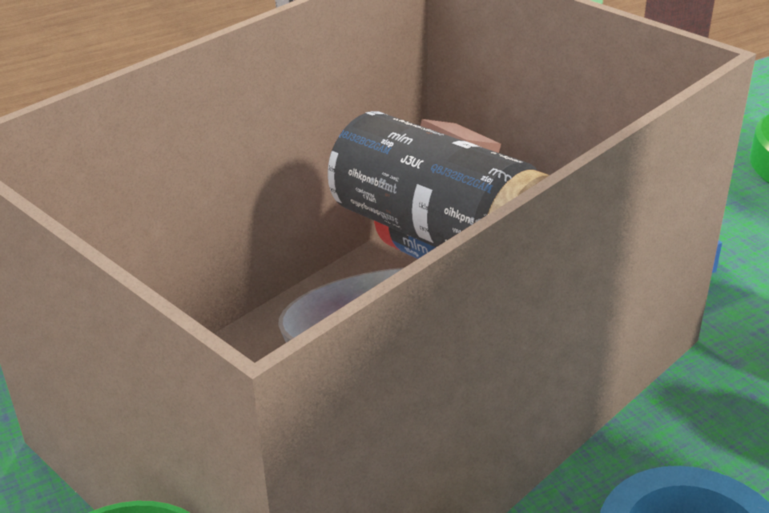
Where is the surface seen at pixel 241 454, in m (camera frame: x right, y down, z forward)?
(-0.059, 0.082, 0.442)

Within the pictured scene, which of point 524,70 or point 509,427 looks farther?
point 524,70

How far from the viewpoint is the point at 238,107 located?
689 millimetres

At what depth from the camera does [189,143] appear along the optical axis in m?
0.671

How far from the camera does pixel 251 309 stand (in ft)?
2.559

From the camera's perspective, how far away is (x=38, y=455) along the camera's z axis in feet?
2.207

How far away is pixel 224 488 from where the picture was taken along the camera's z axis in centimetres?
47.2

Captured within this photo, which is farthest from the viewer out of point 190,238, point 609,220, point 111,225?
point 190,238

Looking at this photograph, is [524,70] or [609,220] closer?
[609,220]

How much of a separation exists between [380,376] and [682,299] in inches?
11.85

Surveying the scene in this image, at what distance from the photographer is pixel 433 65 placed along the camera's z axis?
808 mm

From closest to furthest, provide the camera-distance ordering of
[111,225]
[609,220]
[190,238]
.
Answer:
[609,220], [111,225], [190,238]

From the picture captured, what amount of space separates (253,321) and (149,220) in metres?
0.132

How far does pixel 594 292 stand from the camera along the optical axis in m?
0.592

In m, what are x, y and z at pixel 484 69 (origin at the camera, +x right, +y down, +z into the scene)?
(0.072, -0.136, 0.772)

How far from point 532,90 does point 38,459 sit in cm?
41.1

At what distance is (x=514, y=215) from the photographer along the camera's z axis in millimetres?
494

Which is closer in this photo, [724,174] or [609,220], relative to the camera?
[609,220]

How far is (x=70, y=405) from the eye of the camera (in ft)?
1.900

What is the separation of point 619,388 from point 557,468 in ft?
0.221

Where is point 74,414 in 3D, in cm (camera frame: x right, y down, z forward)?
(-16.9, 8.7, 58.1)

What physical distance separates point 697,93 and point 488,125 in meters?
0.231

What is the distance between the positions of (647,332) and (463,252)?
0.243m
